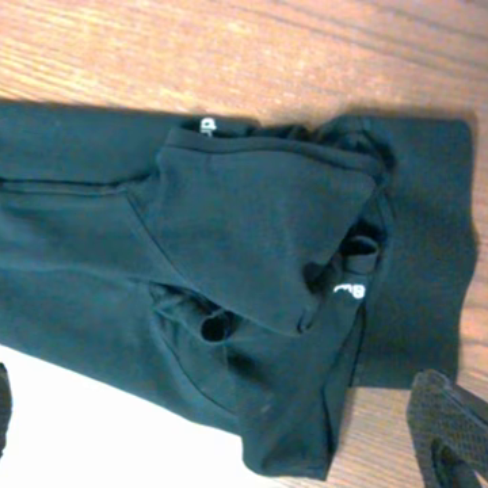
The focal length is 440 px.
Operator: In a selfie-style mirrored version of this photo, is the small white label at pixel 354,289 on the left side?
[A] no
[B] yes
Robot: [B]
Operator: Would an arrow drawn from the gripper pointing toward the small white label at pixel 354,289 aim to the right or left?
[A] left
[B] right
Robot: [B]
